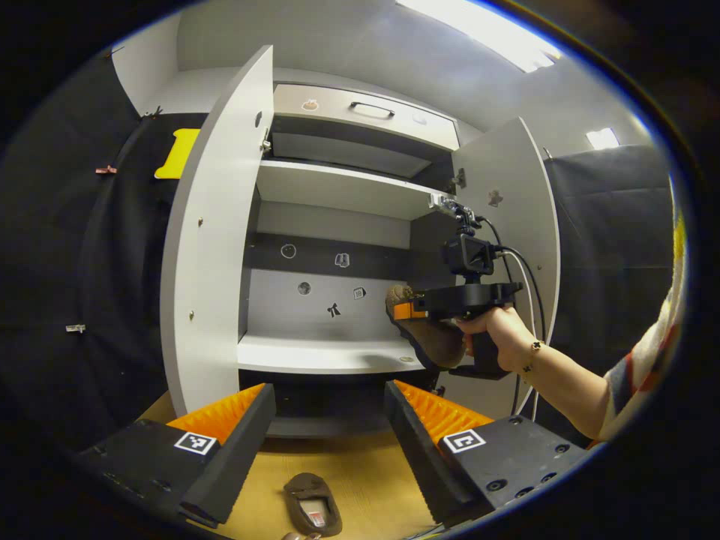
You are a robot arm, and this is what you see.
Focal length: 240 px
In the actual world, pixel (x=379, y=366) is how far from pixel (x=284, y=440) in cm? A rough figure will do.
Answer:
37cm
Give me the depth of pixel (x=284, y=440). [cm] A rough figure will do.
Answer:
47cm
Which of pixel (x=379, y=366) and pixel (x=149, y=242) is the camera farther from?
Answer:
pixel (x=149, y=242)
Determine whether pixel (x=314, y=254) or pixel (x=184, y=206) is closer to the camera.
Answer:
pixel (x=184, y=206)
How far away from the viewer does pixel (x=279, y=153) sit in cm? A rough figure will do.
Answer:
68cm
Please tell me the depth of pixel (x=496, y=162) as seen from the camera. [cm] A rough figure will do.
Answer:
41cm
